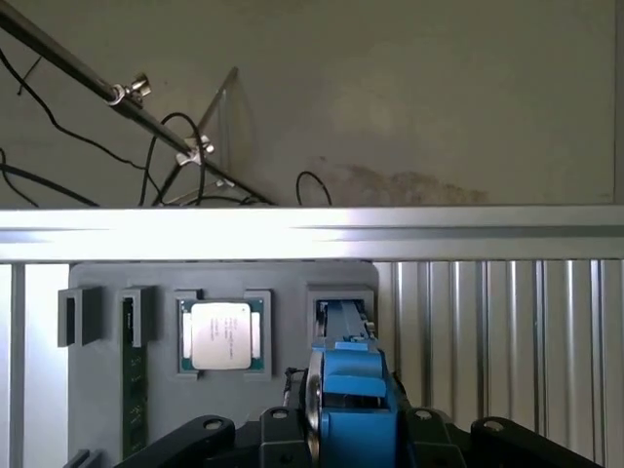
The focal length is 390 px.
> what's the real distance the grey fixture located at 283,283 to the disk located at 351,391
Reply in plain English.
Looks like 0.159 metres.
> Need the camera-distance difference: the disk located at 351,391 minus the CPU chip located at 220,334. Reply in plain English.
-0.140 metres.
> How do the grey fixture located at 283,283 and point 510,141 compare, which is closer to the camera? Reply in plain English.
That's the grey fixture located at 283,283.
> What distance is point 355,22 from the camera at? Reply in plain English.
Approximately 1.119 metres.
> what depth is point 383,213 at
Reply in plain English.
Close to 0.266 metres.
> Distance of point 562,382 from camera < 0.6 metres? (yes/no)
Yes.
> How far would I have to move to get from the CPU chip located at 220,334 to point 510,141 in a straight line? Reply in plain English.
My estimate is 1.134 metres.
